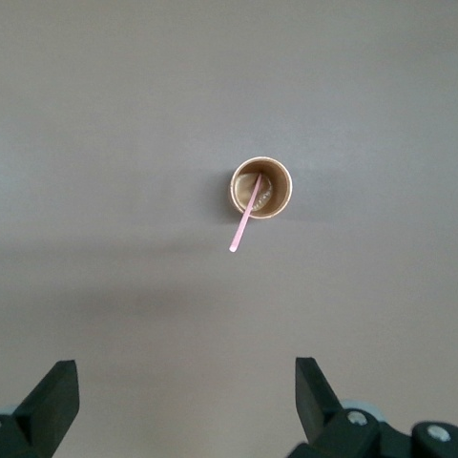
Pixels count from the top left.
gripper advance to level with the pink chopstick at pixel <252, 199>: 373 mm.
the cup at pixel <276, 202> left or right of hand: Right.
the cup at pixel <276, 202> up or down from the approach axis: Up.
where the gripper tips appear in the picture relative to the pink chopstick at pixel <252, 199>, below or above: Below.
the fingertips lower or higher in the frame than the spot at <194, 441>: Higher.
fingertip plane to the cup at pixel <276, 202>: 376 mm.
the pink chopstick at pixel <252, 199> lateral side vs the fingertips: Right.
